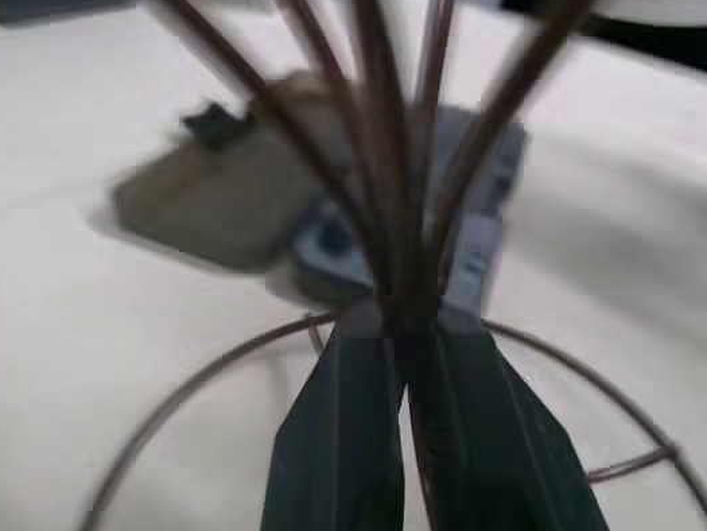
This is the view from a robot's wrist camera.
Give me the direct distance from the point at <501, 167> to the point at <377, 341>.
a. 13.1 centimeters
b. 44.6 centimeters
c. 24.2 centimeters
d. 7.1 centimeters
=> c
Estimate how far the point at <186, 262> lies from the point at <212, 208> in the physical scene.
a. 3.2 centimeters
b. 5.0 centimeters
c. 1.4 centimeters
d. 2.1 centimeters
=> a
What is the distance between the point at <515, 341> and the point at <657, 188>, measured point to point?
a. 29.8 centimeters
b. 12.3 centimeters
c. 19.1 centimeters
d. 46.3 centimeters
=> c
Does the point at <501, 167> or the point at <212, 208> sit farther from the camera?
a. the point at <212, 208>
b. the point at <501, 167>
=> b
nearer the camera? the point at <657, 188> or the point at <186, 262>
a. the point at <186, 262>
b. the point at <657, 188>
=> a
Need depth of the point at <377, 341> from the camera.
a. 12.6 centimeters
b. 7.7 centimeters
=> b
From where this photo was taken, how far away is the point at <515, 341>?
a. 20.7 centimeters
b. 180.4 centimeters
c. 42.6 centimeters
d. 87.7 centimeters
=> a
